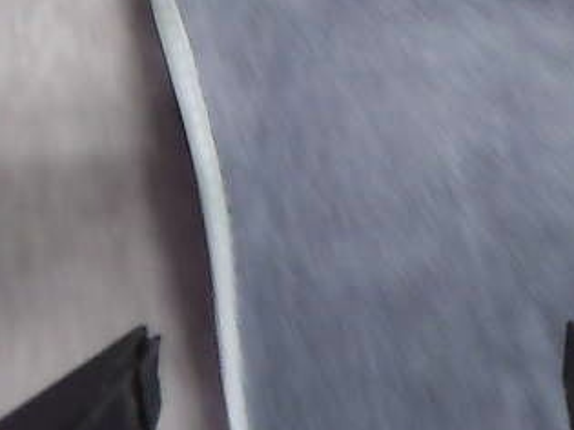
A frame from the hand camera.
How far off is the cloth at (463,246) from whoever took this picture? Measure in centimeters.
Maybe 24.9 cm.
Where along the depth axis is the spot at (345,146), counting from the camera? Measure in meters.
Roughly 0.234 m.
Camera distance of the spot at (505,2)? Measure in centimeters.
27.9 cm from the camera.
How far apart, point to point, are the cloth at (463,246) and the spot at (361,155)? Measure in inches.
Roughly 1.7 in in a straight line.
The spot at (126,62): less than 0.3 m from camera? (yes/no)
Yes
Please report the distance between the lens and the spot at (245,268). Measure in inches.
Approximately 8.4 in.
